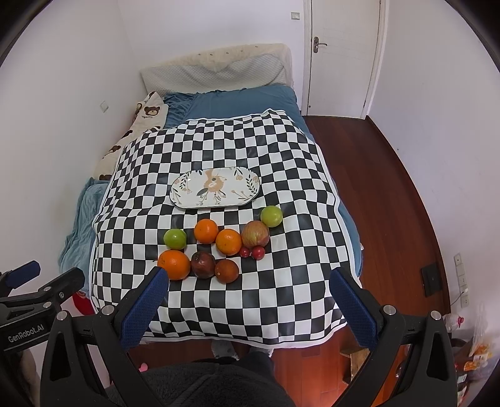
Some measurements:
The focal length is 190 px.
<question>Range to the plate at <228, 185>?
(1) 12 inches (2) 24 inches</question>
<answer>2</answer>
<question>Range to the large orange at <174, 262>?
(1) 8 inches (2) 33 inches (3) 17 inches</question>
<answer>3</answer>
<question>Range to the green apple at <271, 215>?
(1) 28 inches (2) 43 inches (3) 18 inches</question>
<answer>3</answer>
